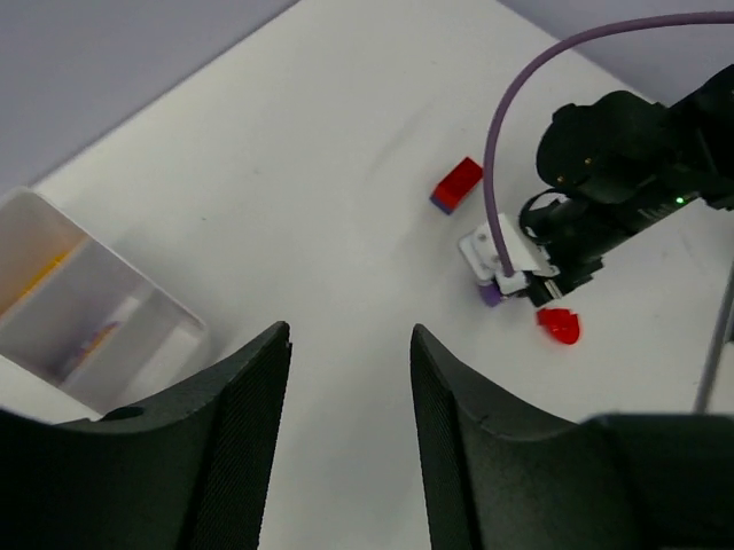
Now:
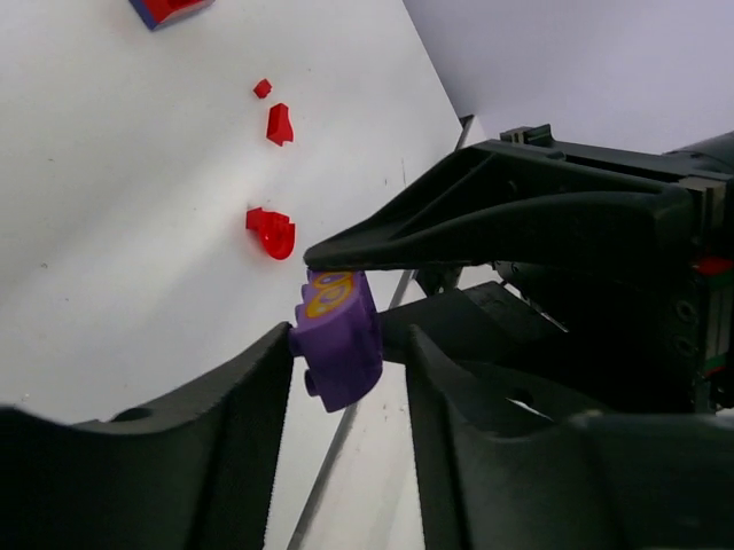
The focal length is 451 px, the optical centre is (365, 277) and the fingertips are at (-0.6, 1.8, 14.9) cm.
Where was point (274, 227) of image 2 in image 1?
[560, 320]
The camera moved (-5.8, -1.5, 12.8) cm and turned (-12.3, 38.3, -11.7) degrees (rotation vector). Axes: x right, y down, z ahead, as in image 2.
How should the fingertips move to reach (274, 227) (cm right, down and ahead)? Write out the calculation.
Same point in image 1: (560, 320)
Lens distortion: small, but the parallax is too slight for a reliable depth
Depth ≈ 38.0 cm
Right of the camera = (x − centre x) × depth / focal length = (274 − 365) × 38.0 / 451 = -7.7 cm
Down from the camera = (y − centre y) × depth / focal length = (227 − 277) × 38.0 / 451 = -4.2 cm
From the fingertips = (right, down, depth) − fingertips = (-7.7, -4.2, 38.0) − (-0.6, 1.8, 14.9) = (-7.1, -6.0, 23.1) cm
If I closed now, would that point be between the fingertips? no
